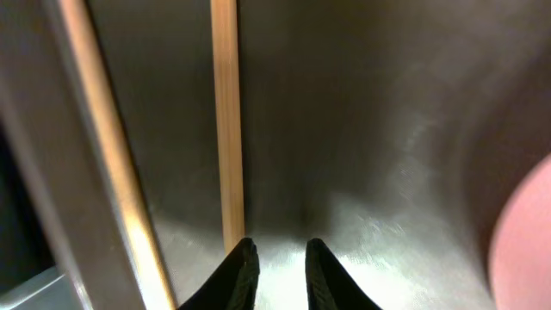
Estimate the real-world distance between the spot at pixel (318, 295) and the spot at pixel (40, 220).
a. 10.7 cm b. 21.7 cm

a

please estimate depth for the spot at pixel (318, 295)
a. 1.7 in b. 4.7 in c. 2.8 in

c

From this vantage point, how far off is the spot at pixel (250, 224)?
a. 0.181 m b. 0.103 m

b

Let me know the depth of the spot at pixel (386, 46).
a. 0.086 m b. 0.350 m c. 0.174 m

a

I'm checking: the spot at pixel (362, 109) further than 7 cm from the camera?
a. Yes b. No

a

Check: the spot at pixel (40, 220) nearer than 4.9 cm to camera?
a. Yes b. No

b

